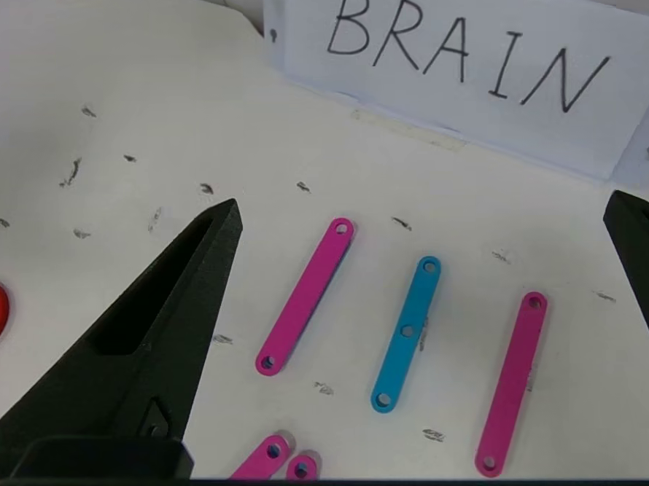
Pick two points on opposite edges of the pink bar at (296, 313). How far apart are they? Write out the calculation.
Physical size ≈ 13.1 cm
Endpoints: (263, 375), (347, 218)
Apparent size = sqrt((347 - 263)^2 + (375 - 218)^2) = 178 px
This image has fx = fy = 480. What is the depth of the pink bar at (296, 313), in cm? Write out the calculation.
Depth = focal length * physical size / apparent size = 480 * 13.1 / 178 = 35.3 cm
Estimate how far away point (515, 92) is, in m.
0.361
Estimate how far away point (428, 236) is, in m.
0.373
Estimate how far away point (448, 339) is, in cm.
34.3
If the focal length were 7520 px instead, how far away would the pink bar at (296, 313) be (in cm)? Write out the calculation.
Depth = focal length * physical size / apparent size = 7520 * 13.1 / 178 = 553.4 cm
